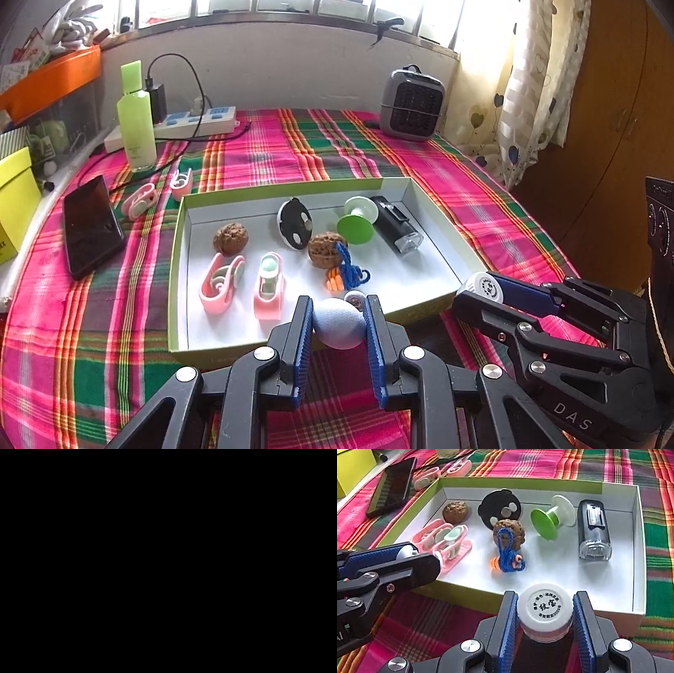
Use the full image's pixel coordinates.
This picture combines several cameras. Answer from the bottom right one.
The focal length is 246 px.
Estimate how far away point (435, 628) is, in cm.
17.9
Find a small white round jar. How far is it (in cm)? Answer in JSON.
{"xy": [543, 616], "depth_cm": 10.7}
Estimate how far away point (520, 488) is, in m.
0.270
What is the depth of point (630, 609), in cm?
17.4
